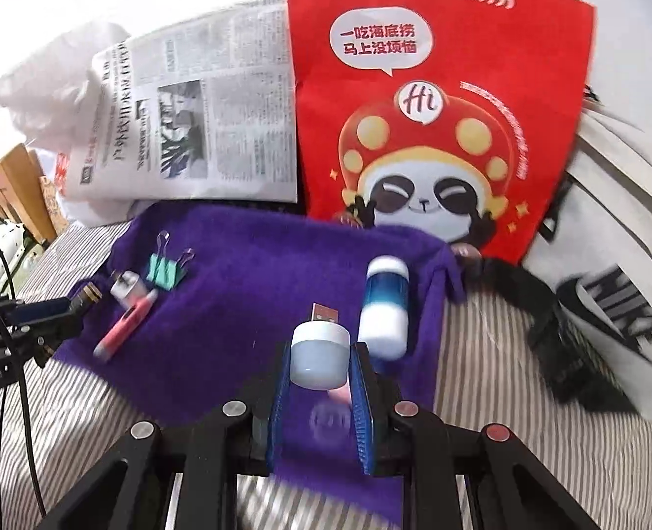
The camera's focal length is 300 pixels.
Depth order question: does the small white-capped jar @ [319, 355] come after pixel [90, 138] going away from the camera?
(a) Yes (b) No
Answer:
b
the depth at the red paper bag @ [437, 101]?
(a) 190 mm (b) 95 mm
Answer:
a
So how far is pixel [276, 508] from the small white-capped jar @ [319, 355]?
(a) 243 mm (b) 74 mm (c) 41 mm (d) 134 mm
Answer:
d
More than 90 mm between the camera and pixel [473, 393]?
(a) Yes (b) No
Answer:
a
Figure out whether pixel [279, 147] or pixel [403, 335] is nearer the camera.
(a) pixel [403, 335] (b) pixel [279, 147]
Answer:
a
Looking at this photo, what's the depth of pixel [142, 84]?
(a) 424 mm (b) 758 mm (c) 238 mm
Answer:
c
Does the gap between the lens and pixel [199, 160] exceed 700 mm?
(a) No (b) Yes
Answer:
a
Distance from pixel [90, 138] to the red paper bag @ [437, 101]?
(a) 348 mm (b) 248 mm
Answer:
a
